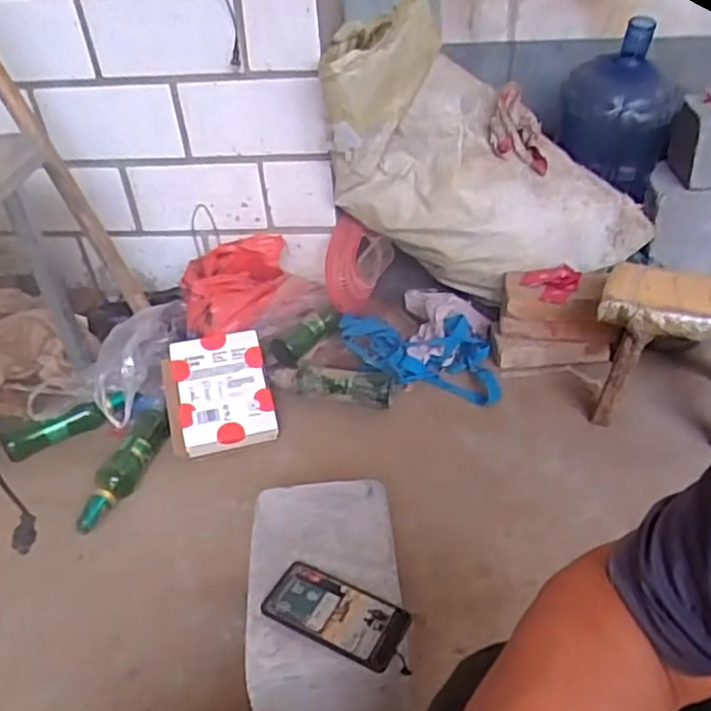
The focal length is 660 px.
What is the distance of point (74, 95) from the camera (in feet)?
4.27

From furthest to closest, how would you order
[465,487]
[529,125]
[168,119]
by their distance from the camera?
[168,119]
[529,125]
[465,487]

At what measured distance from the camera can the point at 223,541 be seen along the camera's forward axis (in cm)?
105.6

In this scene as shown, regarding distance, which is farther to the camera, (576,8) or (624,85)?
(576,8)

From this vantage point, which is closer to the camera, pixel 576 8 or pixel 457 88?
pixel 457 88

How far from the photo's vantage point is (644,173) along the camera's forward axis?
50.89 inches

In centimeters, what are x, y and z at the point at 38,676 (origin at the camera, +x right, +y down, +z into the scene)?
(-44.1, 44.6, 92.2)

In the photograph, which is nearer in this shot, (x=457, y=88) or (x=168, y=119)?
(x=457, y=88)

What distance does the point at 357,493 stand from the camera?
2.944 ft

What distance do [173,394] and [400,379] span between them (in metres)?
0.44

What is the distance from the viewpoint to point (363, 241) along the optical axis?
1.36 meters

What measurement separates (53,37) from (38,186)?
25.8 centimetres

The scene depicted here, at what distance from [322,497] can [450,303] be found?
1.967ft

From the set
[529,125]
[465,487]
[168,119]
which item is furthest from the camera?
[168,119]

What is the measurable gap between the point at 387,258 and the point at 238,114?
0.41 metres

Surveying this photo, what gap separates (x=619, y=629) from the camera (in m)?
0.29

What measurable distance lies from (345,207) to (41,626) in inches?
34.82

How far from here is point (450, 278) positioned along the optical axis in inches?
54.91

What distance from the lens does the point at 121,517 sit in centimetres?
111.5

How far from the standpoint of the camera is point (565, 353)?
127.5 centimetres

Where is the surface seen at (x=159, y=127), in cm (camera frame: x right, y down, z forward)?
(-40.4, -46.9, 138.8)

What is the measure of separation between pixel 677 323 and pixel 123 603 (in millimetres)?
943

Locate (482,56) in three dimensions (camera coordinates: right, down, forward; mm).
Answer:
(252, -591, 1321)
